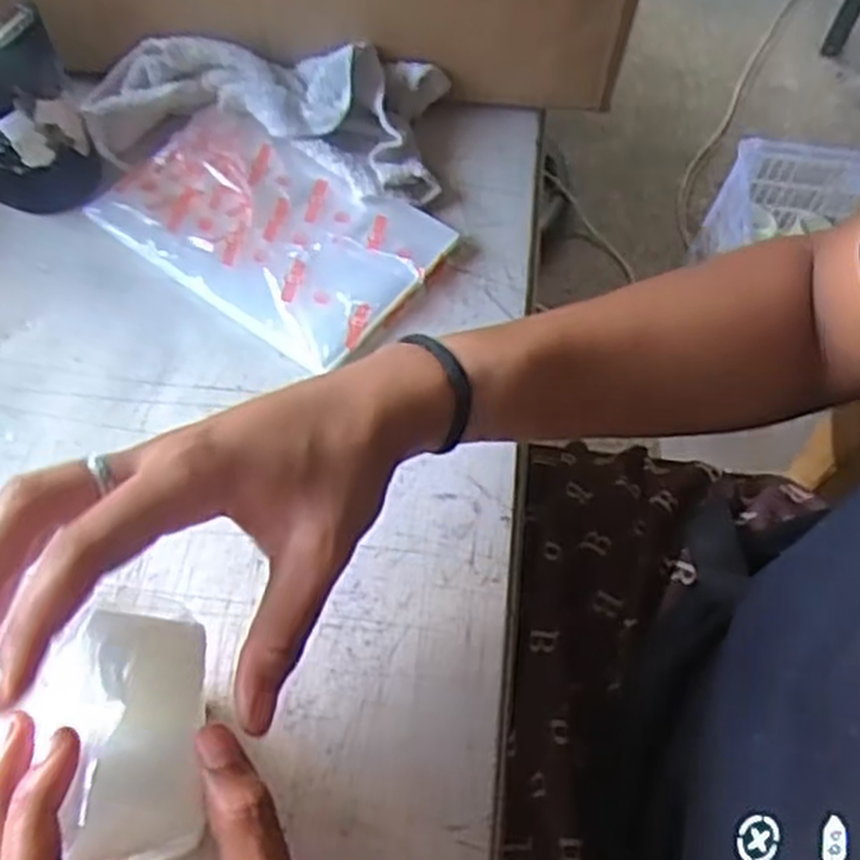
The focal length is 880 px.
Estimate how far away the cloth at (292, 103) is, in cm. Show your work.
Edges: (80, 106), (420, 150)
Real span ≈ 19.6 cm
Apparent span = √((420 - 80)² + (150 - 106)²) = 343 px
Depth = focal length × real span / apparent span = 880 × 19.6 / 343 = 50.3 cm
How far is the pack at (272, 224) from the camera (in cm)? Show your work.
Edges: (160, 147), (398, 309)
Real span ≈ 15.8 cm
Apparent span = √((398 - 160)² + (309 - 147)²) = 288 px
Depth = focal length × real span / apparent span = 880 × 15.8 / 288 = 48.3 cm
